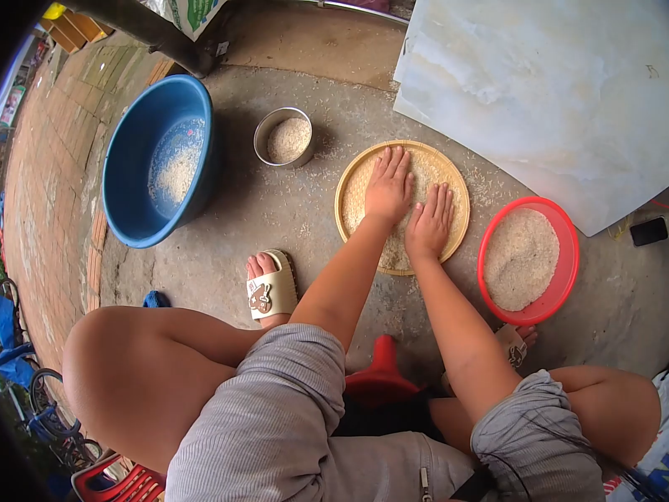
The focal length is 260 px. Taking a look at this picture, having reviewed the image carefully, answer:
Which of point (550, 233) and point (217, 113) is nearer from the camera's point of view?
point (550, 233)

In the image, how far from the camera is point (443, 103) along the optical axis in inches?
15.80

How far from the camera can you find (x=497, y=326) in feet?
1.60

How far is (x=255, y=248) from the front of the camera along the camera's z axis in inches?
22.40

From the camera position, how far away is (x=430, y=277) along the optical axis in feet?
1.31

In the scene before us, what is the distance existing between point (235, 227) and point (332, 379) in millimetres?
459

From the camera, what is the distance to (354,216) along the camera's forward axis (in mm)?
517

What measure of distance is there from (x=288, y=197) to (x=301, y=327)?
358 mm

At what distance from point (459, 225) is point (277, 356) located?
434mm

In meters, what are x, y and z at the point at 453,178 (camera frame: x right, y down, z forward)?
(0.240, -0.150, 0.471)

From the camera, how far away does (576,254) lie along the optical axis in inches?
14.40

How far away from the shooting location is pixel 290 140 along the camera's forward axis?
0.51 m

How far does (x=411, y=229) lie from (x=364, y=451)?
1.258 ft

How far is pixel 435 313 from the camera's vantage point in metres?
0.35

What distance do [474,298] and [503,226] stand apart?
172 mm

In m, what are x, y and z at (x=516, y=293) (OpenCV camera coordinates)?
(0.384, 0.093, 0.444)

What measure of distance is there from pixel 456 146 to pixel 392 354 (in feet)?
1.51

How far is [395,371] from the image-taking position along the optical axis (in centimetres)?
45.2

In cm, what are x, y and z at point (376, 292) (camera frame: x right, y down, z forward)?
(8.8, 8.8, 53.5)
